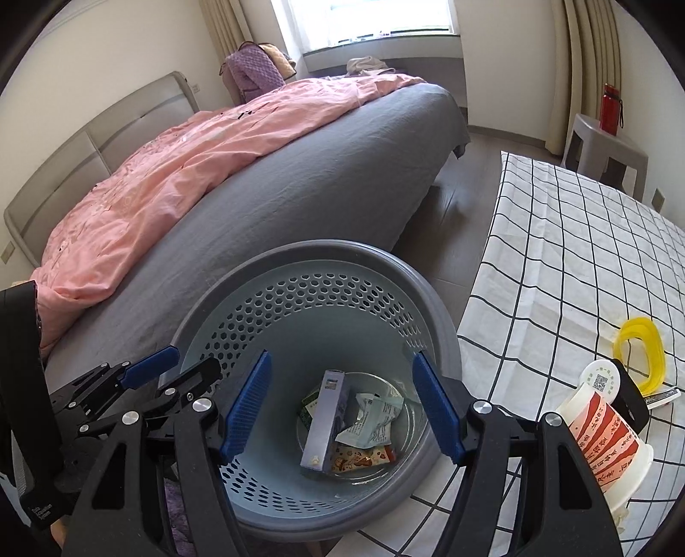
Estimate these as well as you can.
Tell me the depth offset from the surface at (357, 341) to the surface at (415, 225).
A: 45.1 cm
B: 65.4 cm
Answer:
B
What depth would a depth sensor at the camera report for the surface at (248, 392)?
A: 5.6 cm
B: 8.9 cm
C: 3.6 cm
D: 2.2 cm
Answer:
B
Please estimate how far the surface at (496, 457) lies from the surface at (335, 82).
A: 47.2 cm
B: 101.9 cm
Answer:
B
What depth would a depth sensor at the camera report for the surface at (335, 82)?
A: 19.1 cm
B: 37.1 cm
C: 72.0 cm
Answer:
C
Find the depth of the surface at (265, 292).
A: 20.1 cm
B: 13.7 cm
C: 29.5 cm
Answer:
C
From where this photo was taken, how far away is the surface at (496, 457)?
A: 3.0 cm
B: 5.0 cm
C: 8.5 cm
Answer:
B
Checking: how far is the surface at (268, 424) from my camera right now?
A: 33.5 cm
B: 62.9 cm
C: 17.9 cm
Answer:
A
